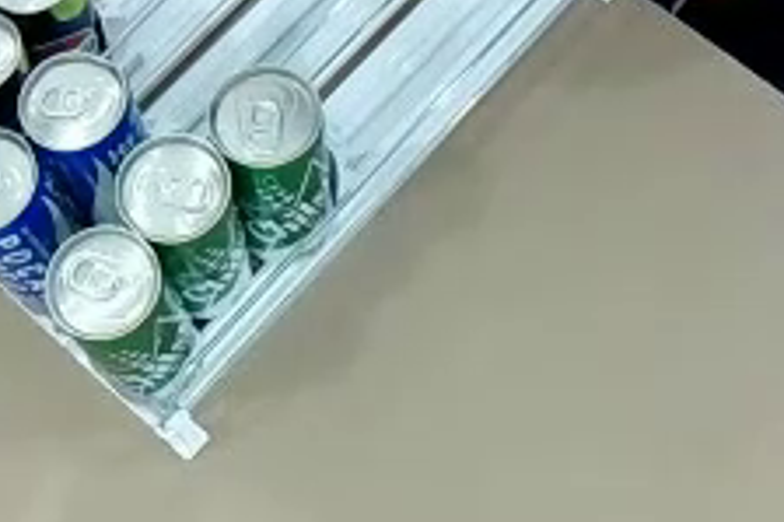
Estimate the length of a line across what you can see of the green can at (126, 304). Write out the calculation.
True size ≈ 4.6 cm
Opposite edges: (82, 345), (159, 274)
Size in pixels = sqrt((159 - 82)^2 + (345 - 274)^2) = 105 px
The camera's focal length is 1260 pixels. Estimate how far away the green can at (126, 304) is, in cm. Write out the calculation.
Depth = focal length * true size / size in pixels = 1260 * 4.6 / 105 = 55.2 cm
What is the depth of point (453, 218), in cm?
68.5
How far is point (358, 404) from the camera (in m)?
0.660
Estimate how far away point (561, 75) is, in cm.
70.7
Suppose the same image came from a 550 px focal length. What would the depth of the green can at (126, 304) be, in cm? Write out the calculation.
Depth = focal length * true size / size in pixels = 550 * 4.6 / 105 = 24.1 cm
